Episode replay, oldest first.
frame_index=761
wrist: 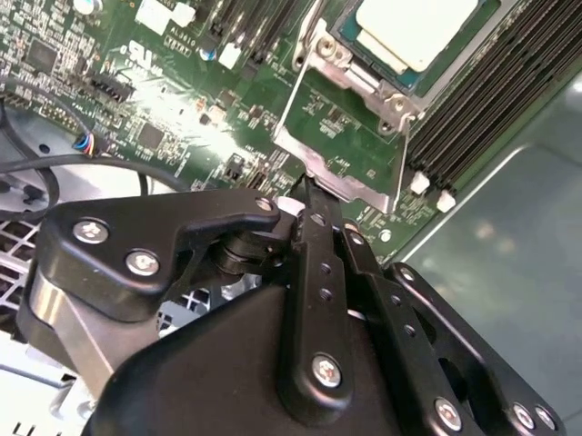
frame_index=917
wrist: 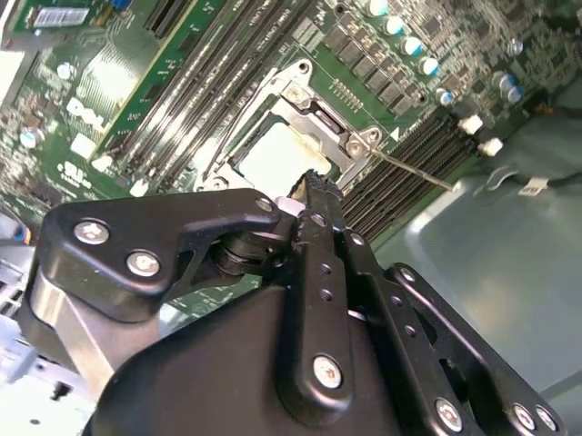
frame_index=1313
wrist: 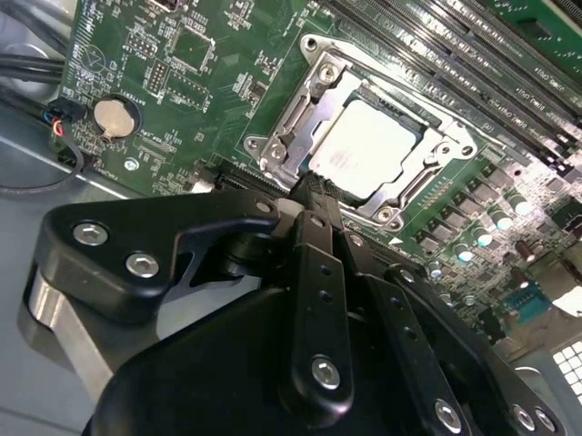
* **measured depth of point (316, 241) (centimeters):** 10.9
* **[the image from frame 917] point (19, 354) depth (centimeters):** 23.5
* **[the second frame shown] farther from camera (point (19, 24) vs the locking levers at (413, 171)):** locking levers at (413, 171)
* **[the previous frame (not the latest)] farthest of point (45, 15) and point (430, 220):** point (430, 220)
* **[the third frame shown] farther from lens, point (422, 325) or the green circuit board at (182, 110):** green circuit board at (182, 110)
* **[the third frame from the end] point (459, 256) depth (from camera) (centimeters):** 19.2
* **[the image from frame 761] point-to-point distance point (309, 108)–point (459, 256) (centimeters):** 11.2
